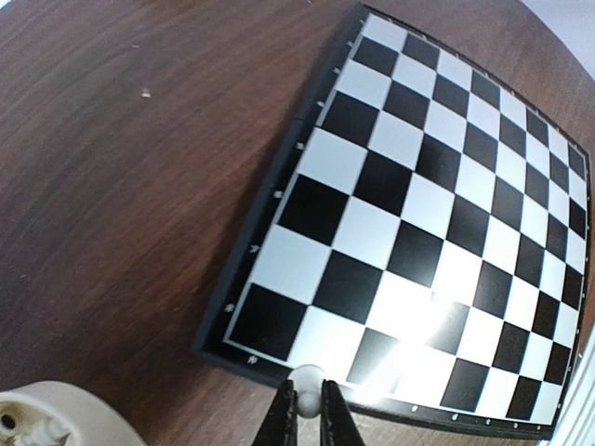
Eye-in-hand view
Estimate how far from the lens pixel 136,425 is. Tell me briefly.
13.8 centimeters from the camera.
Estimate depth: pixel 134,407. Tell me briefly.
Approximately 14.0 centimeters.
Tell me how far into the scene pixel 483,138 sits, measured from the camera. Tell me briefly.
Maybe 19.8 centimeters.
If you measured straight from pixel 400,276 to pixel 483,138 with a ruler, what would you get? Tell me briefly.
That's roughly 12.7 centimeters.
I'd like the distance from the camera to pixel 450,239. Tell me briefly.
The depth is 17.5 centimeters.
